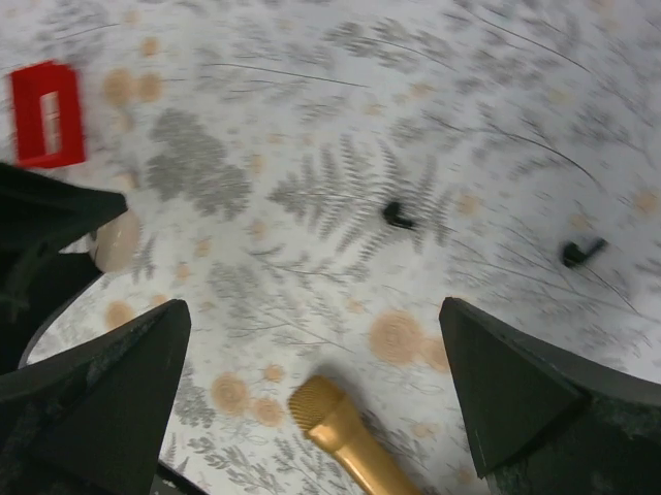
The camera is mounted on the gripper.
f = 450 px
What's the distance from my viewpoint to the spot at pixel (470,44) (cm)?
33.7 cm
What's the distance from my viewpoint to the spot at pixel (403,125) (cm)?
35.6 cm
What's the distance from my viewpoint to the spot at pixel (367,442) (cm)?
35.1 cm
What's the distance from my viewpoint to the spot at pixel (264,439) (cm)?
41.3 cm
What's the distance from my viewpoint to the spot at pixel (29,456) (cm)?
6.6 cm
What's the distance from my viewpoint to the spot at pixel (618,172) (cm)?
31.1 cm
